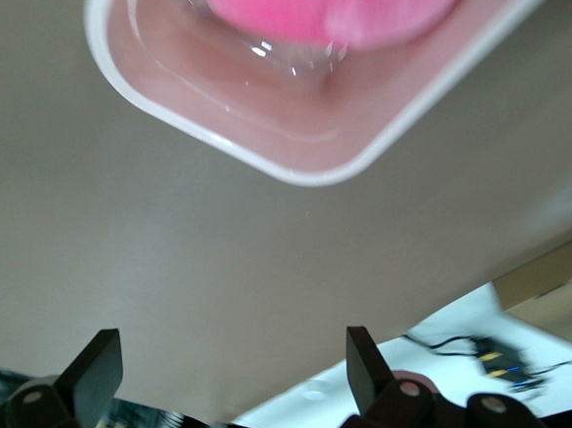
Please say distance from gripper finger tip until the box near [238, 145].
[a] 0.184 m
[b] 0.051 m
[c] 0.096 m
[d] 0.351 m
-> a
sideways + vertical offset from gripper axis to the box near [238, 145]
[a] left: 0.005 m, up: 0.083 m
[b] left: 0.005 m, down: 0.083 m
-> a
